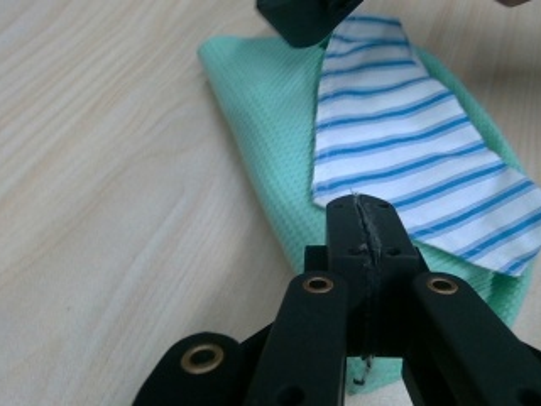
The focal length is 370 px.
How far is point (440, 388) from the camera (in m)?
0.065
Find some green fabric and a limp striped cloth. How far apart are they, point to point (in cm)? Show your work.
Green fabric: at (262, 73), depth ~ 16.4 cm
Limp striped cloth: at (403, 153), depth ~ 15.5 cm
Gap across the image ~ 7.1 cm
Depth gap = 16.4 - 15.5 = 0.9 cm
Total distance = sqrt(gap across the image**2 + depth gap**2) = sqrt(7.1**2 + 0.9**2) = 7.2 cm
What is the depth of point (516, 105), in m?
0.227
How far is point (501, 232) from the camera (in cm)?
14.5
